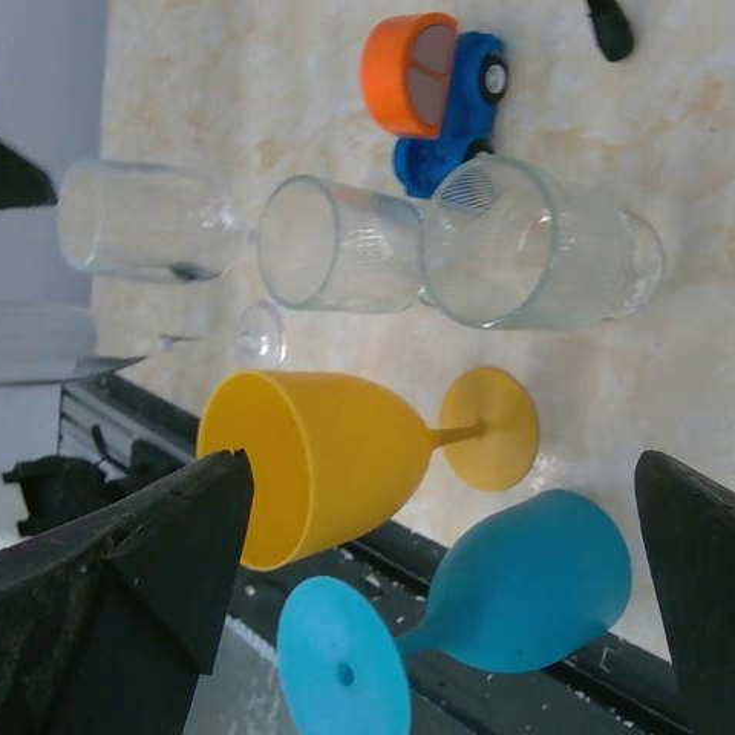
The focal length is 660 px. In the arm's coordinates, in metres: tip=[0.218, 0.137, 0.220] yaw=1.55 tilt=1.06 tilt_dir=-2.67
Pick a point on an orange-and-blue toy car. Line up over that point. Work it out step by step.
Orange-and-blue toy car: pixel (434, 69)
Spot straight below the gripper: (729, 419)
Offset right in the picture ≈ -0.135 m
Offset up in the picture ≈ 0.184 m
Picture right, in the arm's axes = (cos(yaw), sin(yaw)) = (cos(1.55), sin(1.55)) = (0.021, 1.000)
Picture up, in the arm's axes = (-sin(yaw), cos(yaw)) = (-1.000, 0.021)
Move = offset right × picture right + offset up × picture up = -0.135 × (0.021, 1.000) + 0.184 × (-1.000, 0.021) = (-0.187, -0.131) m
Goal = tip + move = (0.218, 0.137) + (-0.187, -0.131) = (0.031, 0.006) m
Length of the move = √((-0.187)² + (-0.131)²) = 0.228 m
Lined up before the move (within 0.02 m)? 0.228 ≥ 0.02, so no
